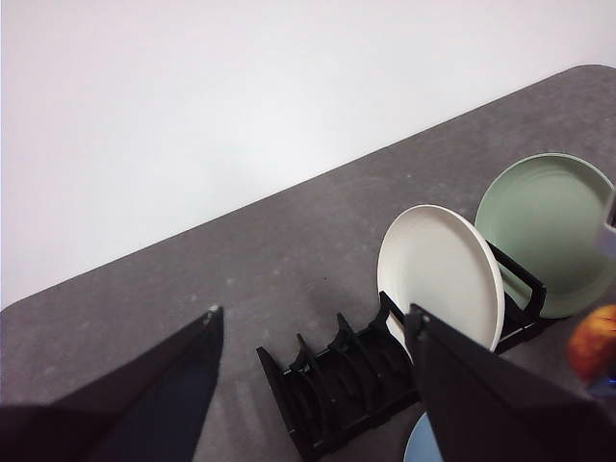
Operator: I need the distance from the fingertips to the blue plate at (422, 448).
Robot: 16.5 inches
